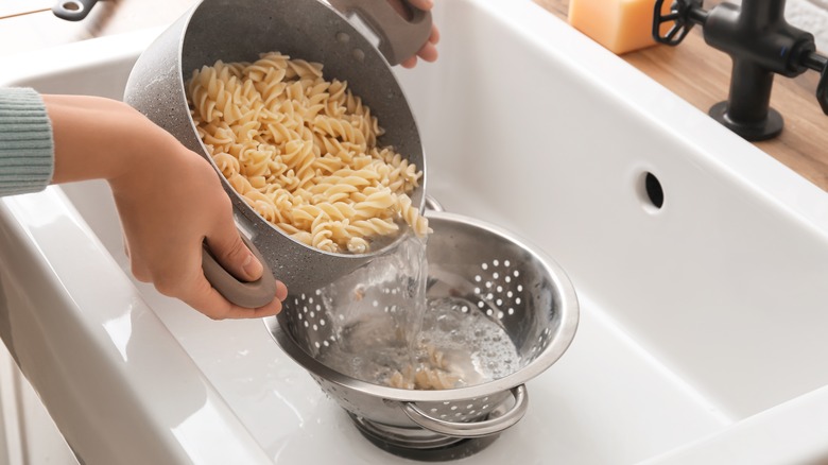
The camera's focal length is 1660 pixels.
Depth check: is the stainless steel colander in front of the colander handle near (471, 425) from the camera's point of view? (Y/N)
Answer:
N
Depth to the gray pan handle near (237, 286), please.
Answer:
1000mm
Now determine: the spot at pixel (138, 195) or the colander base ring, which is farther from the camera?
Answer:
the colander base ring
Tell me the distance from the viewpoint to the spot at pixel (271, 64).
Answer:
1145mm
